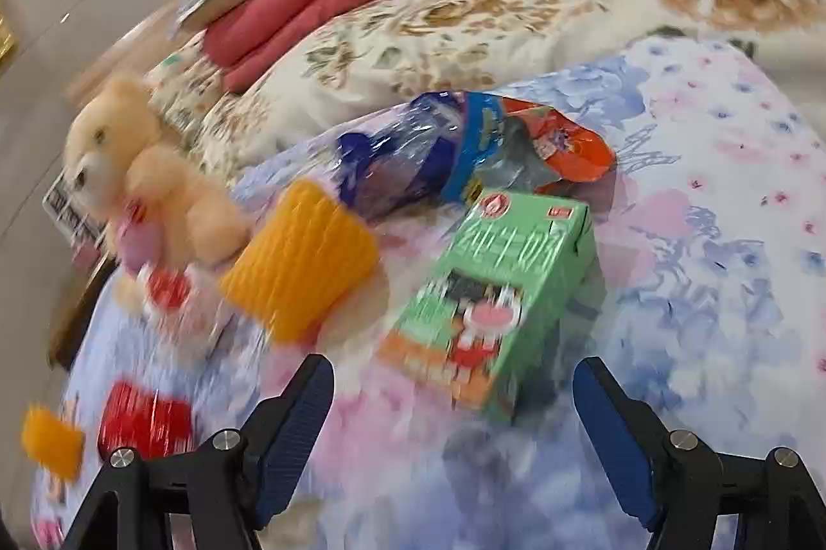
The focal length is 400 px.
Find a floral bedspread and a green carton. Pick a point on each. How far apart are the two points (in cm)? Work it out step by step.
Floral bedspread: pixel (761, 303), depth: about 11.2 cm
Green carton: pixel (497, 290), depth: about 13.3 cm
Offset across the image: about 10.0 cm
Depth offset = 13.3 - 11.2 = 2.1 cm
Straight-line distance = sqrt(offset across the image^2 + depth offset^2) = sqrt(10.0^2 + 2.1^2) = 10.2 cm
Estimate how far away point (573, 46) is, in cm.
31.3
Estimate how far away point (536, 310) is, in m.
0.13
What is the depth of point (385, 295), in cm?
20.0
